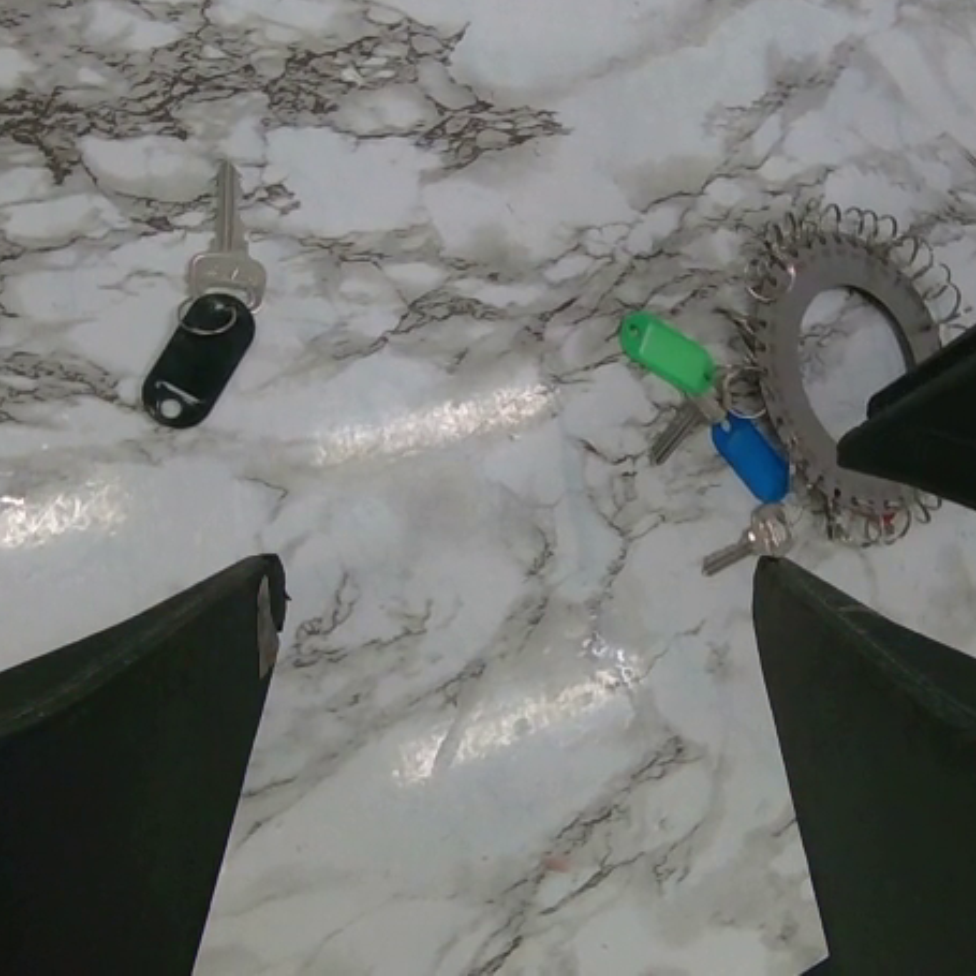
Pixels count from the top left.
If a tool sits on the right side of the blue key at pixel (738, 438) in the camera's view and pushes it sideways, will the blue key at pixel (738, 438) move away from the gripper? -> no
If only the gripper can be moved, which way, right or left, should it go in the camera image to line up with the blue key at pixel (738, 438)? -> right
To tow the green key at pixel (653, 342) closer to the centre of the photo, which side of it should the rope be tied to, left or right? -> left
